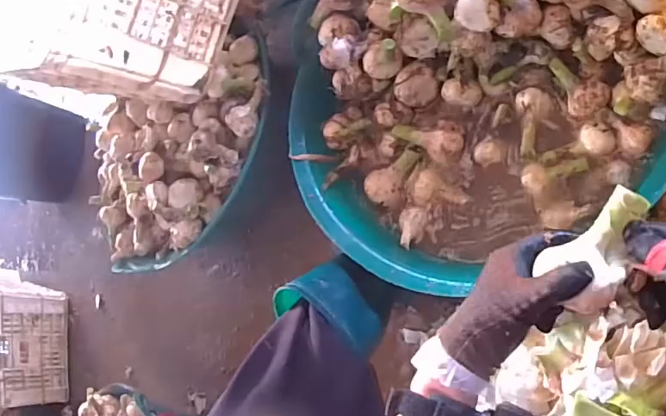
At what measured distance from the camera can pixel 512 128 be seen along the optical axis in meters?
0.646

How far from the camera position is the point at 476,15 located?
56.4 centimetres

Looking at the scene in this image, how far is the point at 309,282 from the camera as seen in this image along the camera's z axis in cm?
64.9

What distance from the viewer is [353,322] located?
0.616 metres

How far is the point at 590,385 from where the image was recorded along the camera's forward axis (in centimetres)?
45.2

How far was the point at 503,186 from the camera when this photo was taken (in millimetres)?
636

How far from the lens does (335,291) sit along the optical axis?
63.8 centimetres

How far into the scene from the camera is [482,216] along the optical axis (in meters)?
0.674
